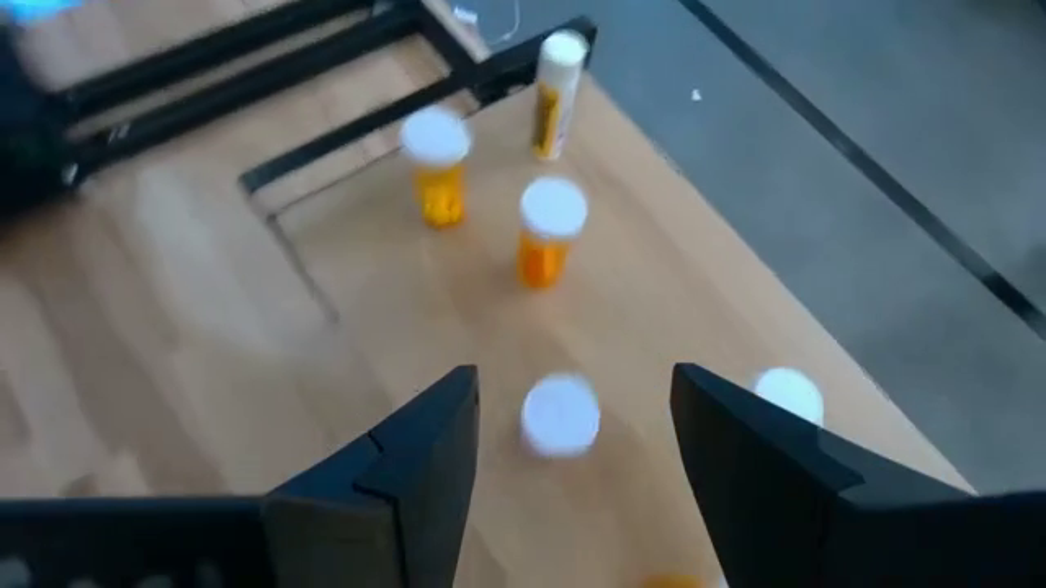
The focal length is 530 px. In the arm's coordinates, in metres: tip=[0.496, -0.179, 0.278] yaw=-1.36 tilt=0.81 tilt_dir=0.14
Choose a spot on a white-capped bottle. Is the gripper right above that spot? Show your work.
White-capped bottle: at (561, 414)
Going straight down, the gripper lands at: (550, 445)
Offset right in the image ≈ 0.004 m
Offset up in the image ≈ 0.009 m
Image right, in the arm's axes = (cos(yaw), sin(yaw)) = (cos(-1.36), sin(-1.36)) = (0.209, -0.978)
Image up, in the arm's axes = (-sin(yaw), cos(yaw)) = (0.978, 0.209)
Move = offset right × image right + offset up × image up = 0.004 × (0.209, -0.978) + 0.009 × (0.978, 0.209) = (0.010, -0.002) m
Goal = tip + move = (0.496, -0.179) + (0.010, -0.002) = (0.506, -0.181) m
Length of the move = √(0.010² + (-0.002)²) = 0.010 m
Lined up (within 0.02 m)? 0.010 < 0.02, so yes
